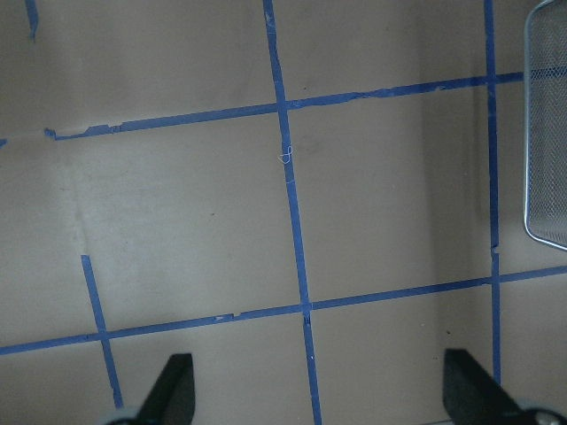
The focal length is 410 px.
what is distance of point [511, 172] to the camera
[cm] Somewhere near 48.0 cm.
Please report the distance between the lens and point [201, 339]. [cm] The camera is 49.7 cm from point [201, 339].
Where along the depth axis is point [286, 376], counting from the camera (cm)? I'd say 51.3 cm.
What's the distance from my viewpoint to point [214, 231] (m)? It's roughly 0.472 m from the lens.
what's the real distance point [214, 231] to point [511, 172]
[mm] Estimated: 354 mm.
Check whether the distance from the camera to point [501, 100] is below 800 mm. Yes
